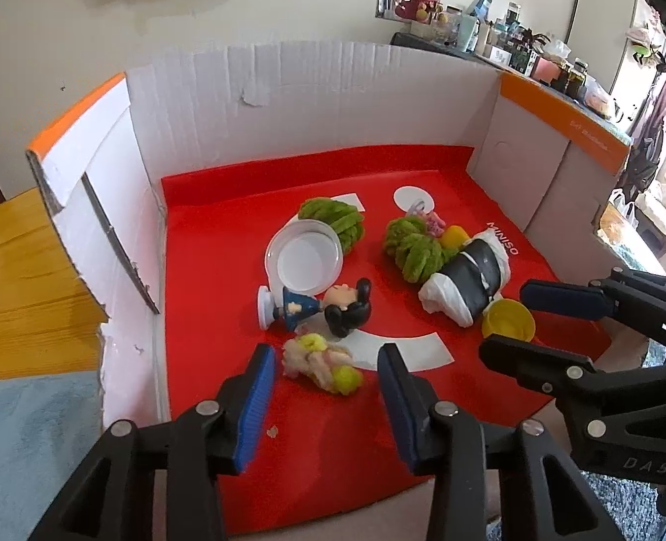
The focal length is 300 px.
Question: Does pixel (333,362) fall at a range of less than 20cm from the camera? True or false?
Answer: True.

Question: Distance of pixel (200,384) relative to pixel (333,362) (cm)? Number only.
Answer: 6.2

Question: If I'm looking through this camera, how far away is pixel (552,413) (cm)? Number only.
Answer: 11.3

